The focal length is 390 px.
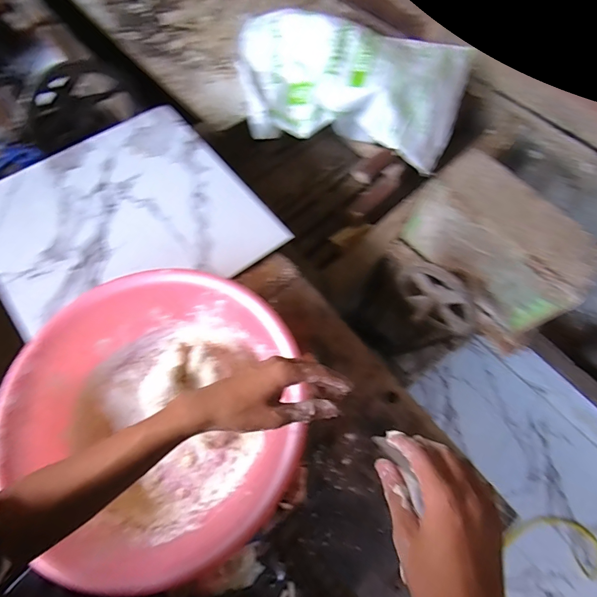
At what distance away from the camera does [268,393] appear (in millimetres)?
381

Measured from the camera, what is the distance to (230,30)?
4.899 feet

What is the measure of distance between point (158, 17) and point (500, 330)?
5.451 feet

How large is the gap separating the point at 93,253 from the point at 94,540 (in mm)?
499

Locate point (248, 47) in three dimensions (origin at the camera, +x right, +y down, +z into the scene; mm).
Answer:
(-168, -833, 1268)

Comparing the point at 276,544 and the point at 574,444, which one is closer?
the point at 276,544

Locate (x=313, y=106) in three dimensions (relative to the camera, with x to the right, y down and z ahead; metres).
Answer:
(0.045, -0.576, 1.148)

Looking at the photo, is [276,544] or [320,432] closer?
[276,544]

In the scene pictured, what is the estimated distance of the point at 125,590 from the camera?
440 millimetres

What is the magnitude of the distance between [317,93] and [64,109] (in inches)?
26.45

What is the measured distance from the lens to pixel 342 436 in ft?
2.098

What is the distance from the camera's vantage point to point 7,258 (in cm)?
74.9

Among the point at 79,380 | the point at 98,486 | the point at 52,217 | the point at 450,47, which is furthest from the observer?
the point at 450,47

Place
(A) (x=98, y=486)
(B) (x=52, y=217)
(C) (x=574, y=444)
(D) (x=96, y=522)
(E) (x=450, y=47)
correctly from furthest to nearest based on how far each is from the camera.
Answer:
(C) (x=574, y=444)
(E) (x=450, y=47)
(B) (x=52, y=217)
(D) (x=96, y=522)
(A) (x=98, y=486)

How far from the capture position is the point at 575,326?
5.554ft

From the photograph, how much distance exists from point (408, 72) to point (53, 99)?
925 mm

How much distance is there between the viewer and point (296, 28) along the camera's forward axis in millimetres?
1192

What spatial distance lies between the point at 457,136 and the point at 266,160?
26.66 inches

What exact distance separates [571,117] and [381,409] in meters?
1.291

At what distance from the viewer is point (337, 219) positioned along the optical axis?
1290 millimetres

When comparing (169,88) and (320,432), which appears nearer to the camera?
(320,432)

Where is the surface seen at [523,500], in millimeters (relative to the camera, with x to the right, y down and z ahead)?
(798, 715, 1392)

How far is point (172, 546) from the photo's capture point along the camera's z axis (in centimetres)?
50.3
